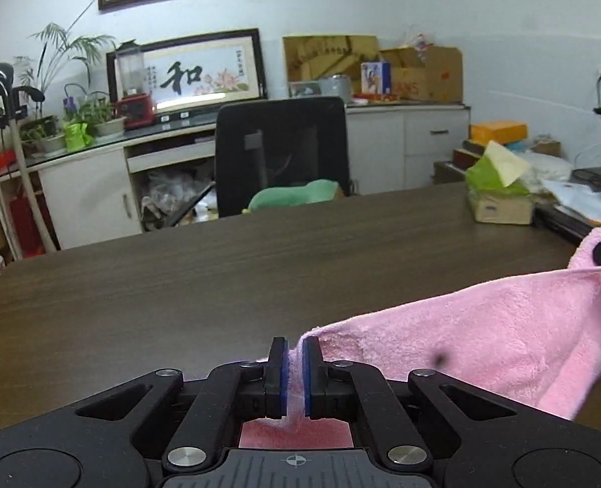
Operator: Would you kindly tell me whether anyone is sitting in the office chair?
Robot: No, nobody is sitting in the chair.
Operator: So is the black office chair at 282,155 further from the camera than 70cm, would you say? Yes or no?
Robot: yes
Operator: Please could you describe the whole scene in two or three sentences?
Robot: A black gripper is at the near edge of a dark wooden table, with a pink towel stretching from its jaws towards the right. A black office chair stands on the far side of the table. Behind it are pale cabinets topped with potted plants, a framed piece of calligraphy and some boxes.
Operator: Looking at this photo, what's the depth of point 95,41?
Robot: About 146.5cm from the camera.
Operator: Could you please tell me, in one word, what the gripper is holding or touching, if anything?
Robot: Towel
